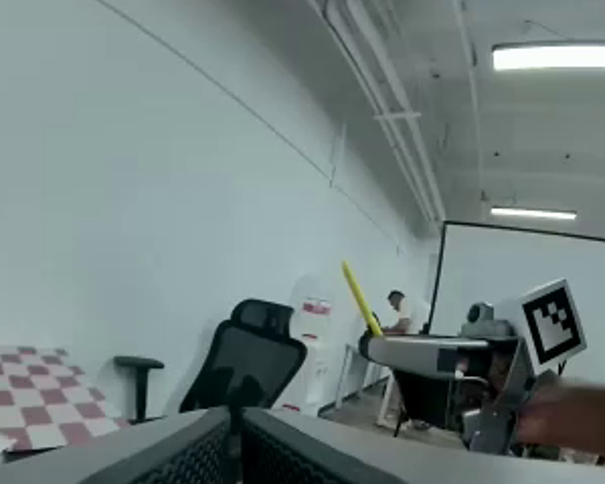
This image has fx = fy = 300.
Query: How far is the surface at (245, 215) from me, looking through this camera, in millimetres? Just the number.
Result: 1703
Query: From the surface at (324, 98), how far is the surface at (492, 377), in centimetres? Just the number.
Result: 249.2
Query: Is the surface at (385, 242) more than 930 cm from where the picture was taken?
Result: No.
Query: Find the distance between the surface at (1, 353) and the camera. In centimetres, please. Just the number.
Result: 63.0
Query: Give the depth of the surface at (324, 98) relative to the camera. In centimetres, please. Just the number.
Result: 238.4
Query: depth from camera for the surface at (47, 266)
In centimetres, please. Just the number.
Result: 83.3
